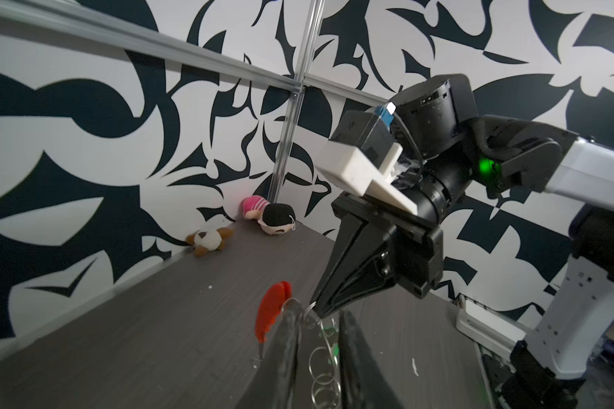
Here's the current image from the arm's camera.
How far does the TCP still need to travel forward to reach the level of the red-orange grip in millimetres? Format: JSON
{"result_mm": 104}

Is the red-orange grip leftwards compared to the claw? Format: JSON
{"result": true}

